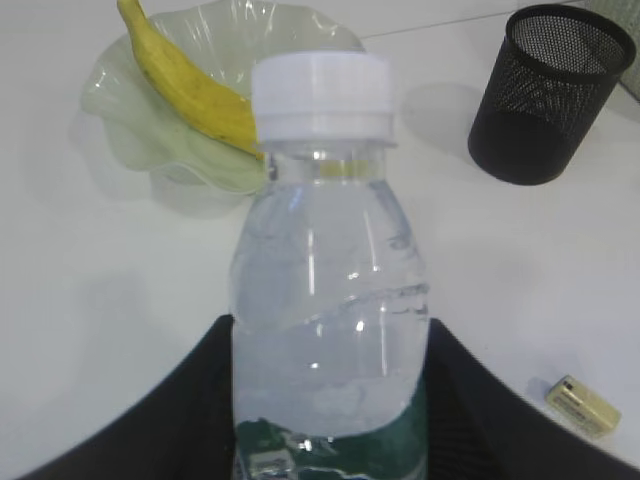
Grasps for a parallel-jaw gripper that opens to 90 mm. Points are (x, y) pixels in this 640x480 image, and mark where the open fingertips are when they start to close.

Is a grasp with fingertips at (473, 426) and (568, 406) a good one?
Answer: No

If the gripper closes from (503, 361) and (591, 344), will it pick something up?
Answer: No

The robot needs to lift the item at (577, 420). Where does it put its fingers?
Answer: [[524, 372], [631, 449]]

